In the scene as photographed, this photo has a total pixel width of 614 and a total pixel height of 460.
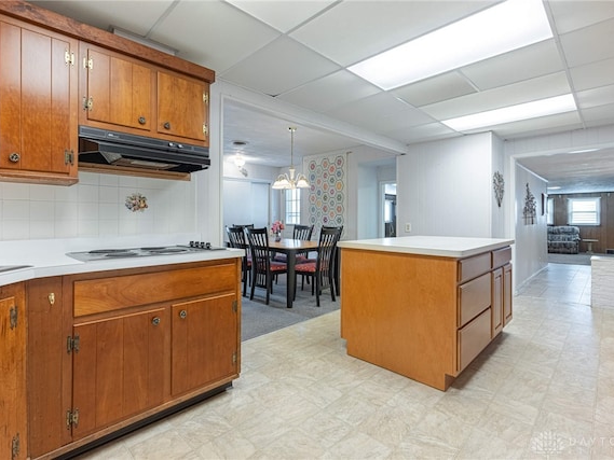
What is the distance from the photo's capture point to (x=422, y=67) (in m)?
2.55

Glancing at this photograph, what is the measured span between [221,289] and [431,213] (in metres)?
3.83

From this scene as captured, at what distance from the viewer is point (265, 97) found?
312 cm

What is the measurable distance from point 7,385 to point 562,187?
13.4 m

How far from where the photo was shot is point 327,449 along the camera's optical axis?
5.23 ft

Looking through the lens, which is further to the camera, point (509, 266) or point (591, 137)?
point (591, 137)

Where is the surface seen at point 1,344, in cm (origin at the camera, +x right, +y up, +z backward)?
(-116, -43, -123)

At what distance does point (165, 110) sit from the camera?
206 cm

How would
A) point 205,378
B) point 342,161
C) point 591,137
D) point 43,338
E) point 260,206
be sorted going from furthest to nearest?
point 260,206 > point 342,161 > point 591,137 > point 205,378 > point 43,338

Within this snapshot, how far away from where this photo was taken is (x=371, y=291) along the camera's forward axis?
2.53m

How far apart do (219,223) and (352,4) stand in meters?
1.81

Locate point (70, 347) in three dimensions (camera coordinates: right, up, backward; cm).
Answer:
(-106, -53, -147)

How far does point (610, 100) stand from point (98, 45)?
172 inches

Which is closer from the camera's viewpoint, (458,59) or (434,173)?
(458,59)

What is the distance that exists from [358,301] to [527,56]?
2.20 m

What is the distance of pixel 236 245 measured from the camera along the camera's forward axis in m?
4.83

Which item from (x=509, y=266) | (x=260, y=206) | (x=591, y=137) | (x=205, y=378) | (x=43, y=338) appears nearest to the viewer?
(x=43, y=338)

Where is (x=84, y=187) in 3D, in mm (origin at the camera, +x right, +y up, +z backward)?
(-1398, 265, -2047)

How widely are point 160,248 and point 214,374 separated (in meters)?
0.92

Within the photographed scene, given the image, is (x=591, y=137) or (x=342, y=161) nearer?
(x=591, y=137)

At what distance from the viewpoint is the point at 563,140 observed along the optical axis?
434cm

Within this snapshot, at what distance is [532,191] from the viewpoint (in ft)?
21.8

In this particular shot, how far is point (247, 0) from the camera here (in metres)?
1.75
